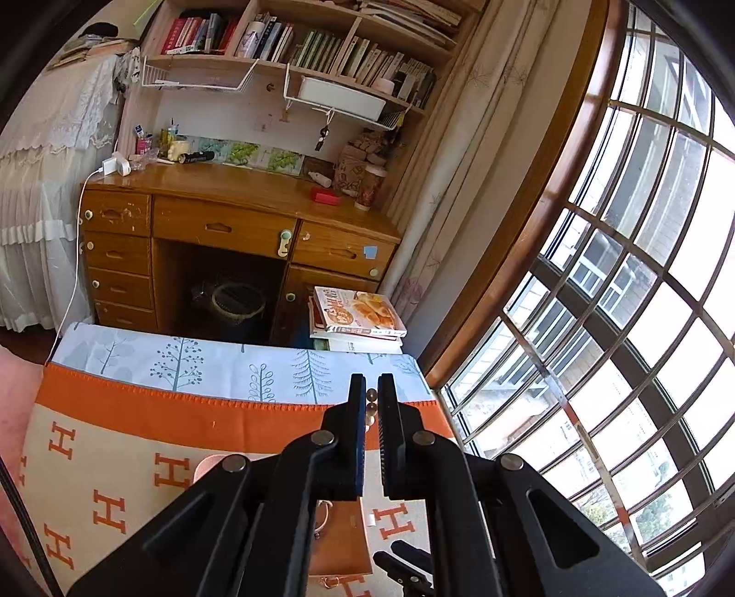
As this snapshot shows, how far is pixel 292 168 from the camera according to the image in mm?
1163

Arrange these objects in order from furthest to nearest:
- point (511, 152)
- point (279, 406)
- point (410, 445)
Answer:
point (511, 152) → point (279, 406) → point (410, 445)

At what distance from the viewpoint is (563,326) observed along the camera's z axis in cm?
60.0

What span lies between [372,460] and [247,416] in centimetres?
17.8

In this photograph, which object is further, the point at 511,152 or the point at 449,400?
the point at 449,400

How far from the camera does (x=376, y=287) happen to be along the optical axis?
1.023 m

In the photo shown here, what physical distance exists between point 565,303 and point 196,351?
32.05 inches

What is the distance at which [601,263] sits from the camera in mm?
505

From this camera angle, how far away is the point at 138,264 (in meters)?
0.745

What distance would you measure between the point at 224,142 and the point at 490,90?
1098 mm

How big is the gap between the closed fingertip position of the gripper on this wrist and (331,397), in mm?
302

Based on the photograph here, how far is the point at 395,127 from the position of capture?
2.832 feet

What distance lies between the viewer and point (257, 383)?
0.382m

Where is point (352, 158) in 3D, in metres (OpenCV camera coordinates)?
(-0.058, -0.661, 1.089)

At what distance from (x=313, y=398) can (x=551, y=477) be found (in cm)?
63.8

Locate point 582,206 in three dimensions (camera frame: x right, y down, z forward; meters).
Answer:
(0.585, -0.284, 0.560)

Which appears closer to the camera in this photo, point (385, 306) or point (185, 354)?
point (185, 354)

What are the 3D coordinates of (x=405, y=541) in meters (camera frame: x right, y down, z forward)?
(0.049, 0.283, 0.262)

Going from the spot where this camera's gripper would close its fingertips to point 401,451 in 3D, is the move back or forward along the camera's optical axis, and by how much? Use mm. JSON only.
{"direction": "back", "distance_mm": 56}

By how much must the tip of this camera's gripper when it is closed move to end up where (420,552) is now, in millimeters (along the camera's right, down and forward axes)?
(51, 191, 60)

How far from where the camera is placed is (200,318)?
1.111 metres

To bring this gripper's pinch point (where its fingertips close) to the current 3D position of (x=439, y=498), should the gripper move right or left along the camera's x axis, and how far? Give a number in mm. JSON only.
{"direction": "right", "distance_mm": 17}

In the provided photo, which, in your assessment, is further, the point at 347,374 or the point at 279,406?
the point at 347,374

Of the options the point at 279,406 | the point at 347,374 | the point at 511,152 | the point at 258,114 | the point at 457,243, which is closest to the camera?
the point at 279,406

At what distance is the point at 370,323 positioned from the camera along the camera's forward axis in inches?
30.00

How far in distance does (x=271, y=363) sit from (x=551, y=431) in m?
0.671

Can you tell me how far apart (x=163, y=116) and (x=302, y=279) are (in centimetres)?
105.9
